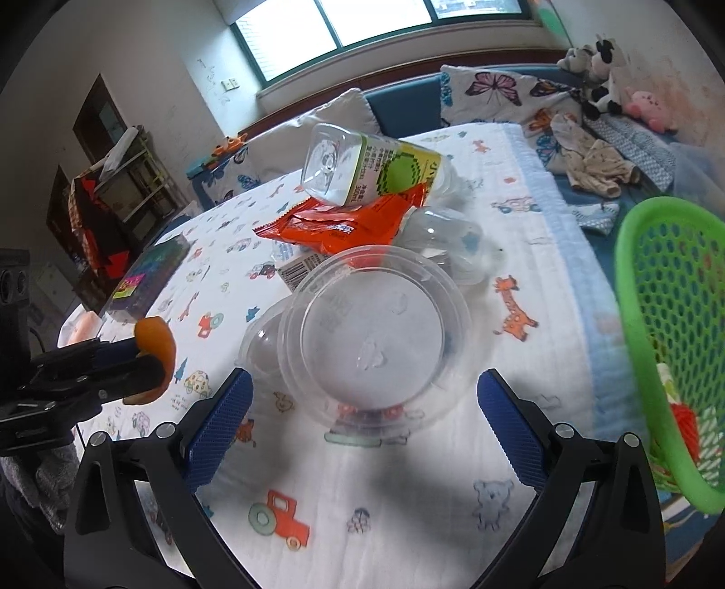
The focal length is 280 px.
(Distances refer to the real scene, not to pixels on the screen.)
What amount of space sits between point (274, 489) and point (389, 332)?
121 millimetres

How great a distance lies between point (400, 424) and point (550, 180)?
27.7cm

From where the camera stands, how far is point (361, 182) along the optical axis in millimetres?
180

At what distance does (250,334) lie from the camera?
0.148 metres

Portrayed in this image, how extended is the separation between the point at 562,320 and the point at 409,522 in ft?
0.474

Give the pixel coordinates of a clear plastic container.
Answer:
[372, 326]

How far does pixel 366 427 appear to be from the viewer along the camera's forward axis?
14.7cm

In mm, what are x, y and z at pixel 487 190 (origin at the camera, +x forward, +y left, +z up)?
(259, -128, 106)

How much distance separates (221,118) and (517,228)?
5.947 ft

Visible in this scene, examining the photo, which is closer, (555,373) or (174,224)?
(555,373)

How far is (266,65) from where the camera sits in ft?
5.020

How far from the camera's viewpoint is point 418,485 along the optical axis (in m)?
0.114

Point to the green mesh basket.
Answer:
(670, 326)

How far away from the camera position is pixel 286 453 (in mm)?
150

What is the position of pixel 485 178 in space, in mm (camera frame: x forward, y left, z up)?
(276, -137, 129)

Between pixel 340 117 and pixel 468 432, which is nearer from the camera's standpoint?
pixel 468 432

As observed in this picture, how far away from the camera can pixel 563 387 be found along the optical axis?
11.6 cm

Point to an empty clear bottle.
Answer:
(362, 165)

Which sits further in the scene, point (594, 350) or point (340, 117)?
point (340, 117)

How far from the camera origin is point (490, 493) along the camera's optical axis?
3.86 inches
